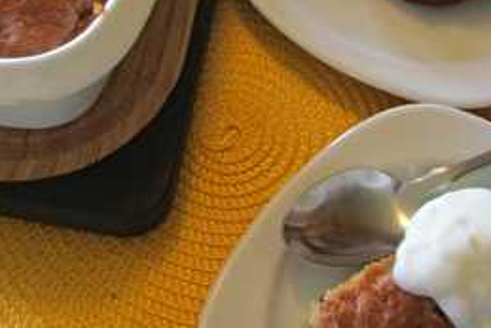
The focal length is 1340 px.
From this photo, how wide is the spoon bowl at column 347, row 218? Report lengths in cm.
3.2
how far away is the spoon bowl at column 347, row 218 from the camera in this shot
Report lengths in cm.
48.4
